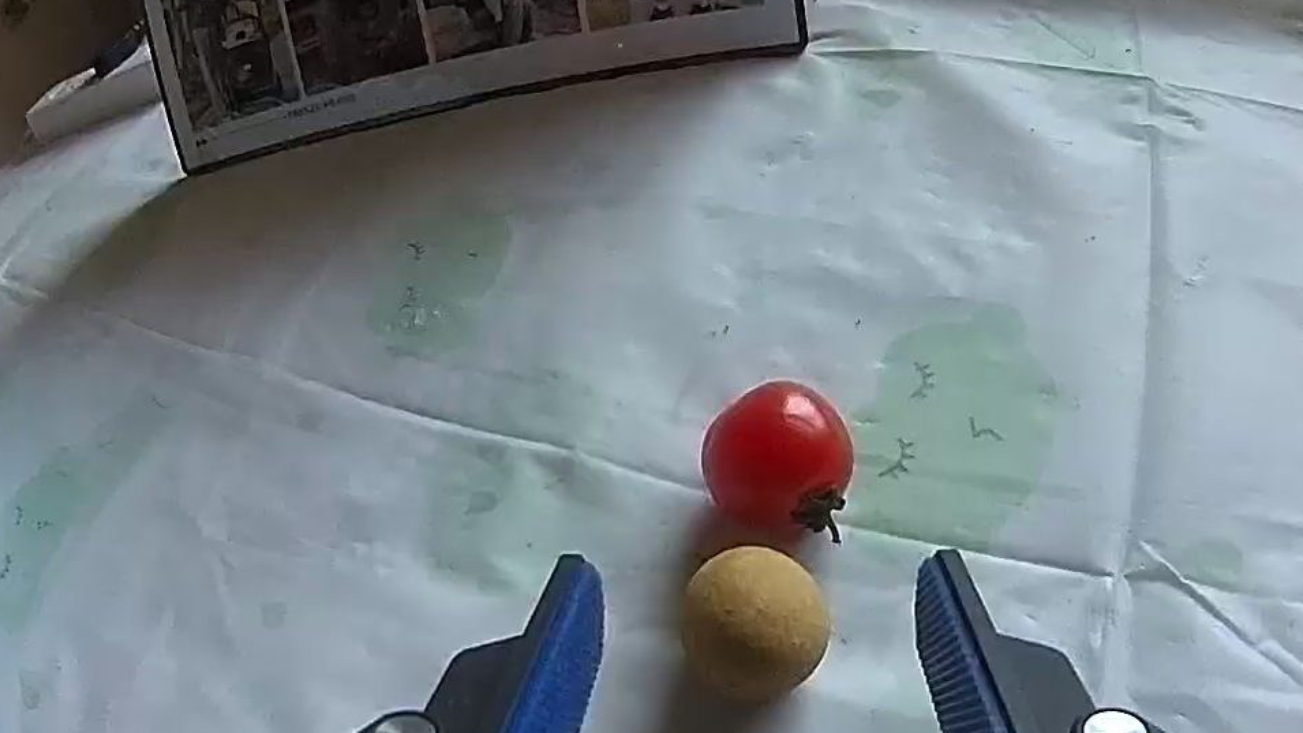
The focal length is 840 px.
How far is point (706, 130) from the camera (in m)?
0.270
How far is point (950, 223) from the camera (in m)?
0.222
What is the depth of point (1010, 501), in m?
0.163
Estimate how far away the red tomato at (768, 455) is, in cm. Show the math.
True span ~ 2.9 cm
Edges: (703, 439), (851, 476)
Span in the image = sqrt((851 - 703)**2 + (476 - 439)**2) = 153 px
Distance from the camera = focal length * true span / span in the image = 840 * 2.9 / 153 = 15.9 cm
